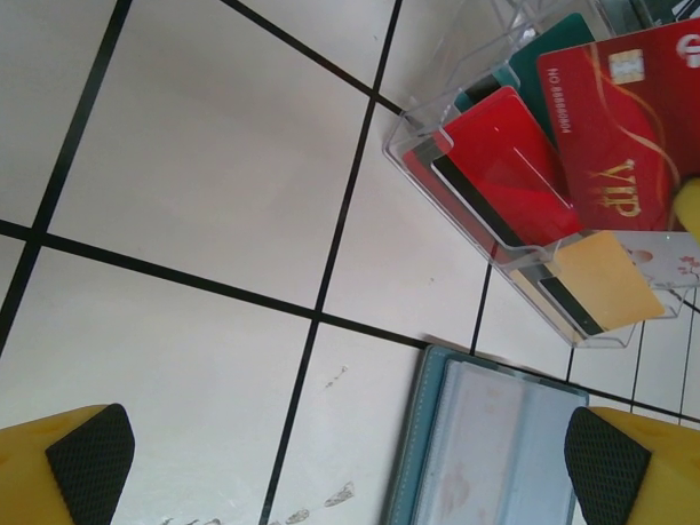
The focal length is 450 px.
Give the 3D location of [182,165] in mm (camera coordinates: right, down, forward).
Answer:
(-57, -33, 152)

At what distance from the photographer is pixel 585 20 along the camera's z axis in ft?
0.544

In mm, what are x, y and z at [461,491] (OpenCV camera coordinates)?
(54, 110, 217)

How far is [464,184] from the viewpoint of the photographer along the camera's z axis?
8.25 inches

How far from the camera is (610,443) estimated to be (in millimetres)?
80

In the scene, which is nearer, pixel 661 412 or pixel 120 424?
pixel 120 424

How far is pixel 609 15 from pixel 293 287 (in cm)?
16.6

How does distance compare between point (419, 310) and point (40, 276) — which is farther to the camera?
point (419, 310)

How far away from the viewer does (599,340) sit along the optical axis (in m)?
0.293

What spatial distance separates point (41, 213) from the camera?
0.129 metres

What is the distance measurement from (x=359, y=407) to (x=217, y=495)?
66 mm

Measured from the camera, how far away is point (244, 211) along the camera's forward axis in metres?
0.165

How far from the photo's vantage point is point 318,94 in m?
0.183

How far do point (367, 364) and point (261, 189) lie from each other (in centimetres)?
8.8

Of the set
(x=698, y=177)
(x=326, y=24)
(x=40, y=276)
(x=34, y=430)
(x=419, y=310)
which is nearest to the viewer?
(x=34, y=430)

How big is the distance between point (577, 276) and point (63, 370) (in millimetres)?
240

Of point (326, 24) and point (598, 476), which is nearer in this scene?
point (598, 476)

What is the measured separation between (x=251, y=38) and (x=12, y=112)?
8.2cm

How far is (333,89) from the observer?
18.7cm

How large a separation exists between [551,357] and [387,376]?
135 millimetres

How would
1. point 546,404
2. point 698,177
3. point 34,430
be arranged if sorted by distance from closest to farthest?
1. point 34,430
2. point 698,177
3. point 546,404

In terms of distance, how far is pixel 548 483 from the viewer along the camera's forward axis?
0.263 m

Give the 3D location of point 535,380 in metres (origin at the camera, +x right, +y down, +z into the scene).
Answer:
(0.108, 0.068, 0.263)
